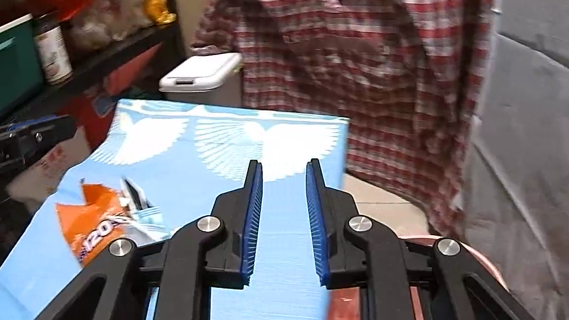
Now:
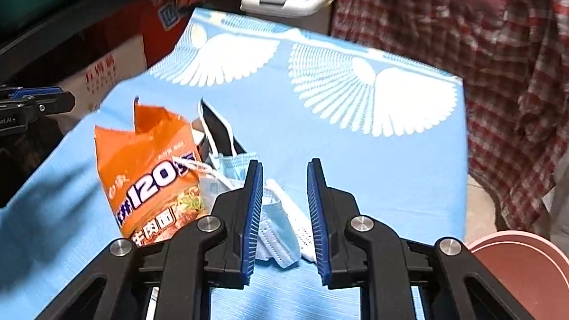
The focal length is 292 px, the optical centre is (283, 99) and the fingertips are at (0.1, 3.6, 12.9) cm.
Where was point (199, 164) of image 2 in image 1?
[125, 218]
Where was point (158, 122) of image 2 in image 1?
[99, 195]
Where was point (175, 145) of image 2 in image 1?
[110, 208]
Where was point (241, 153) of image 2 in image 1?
[149, 207]
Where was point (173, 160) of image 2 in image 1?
[109, 219]
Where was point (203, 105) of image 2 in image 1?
[125, 180]
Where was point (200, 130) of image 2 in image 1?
[125, 196]
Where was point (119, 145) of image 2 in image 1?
[75, 215]
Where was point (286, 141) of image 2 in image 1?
[193, 197]
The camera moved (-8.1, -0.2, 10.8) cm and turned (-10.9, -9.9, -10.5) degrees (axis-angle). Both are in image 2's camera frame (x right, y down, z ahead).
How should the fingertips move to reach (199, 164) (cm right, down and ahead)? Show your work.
Same point in image 1: (125, 218)
Lens distortion: too large to triangulate
Depth ≈ 20.5 cm
Right of the camera ≈ -6.2 cm
Down from the camera ≈ 4.8 cm
Offset = (right, down, depth) − fingertips = (-6.2, 4.8, 20.5) − (0.1, 3.6, 12.9) = (-6.3, 1.2, 7.6) cm
Between the fingers? no
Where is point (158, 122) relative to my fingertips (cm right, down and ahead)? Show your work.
Same point in image 1: (99, 195)
Lens distortion: too large to triangulate
Depth ≈ 31.0 cm
Right of the camera ≈ -14.3 cm
Down from the camera ≈ 2.7 cm
Offset = (right, down, depth) − fingertips = (-14.3, 2.7, 31.0) − (0.1, 3.6, 12.9) = (-14.4, -0.9, 18.1) cm
Between the fingers? no
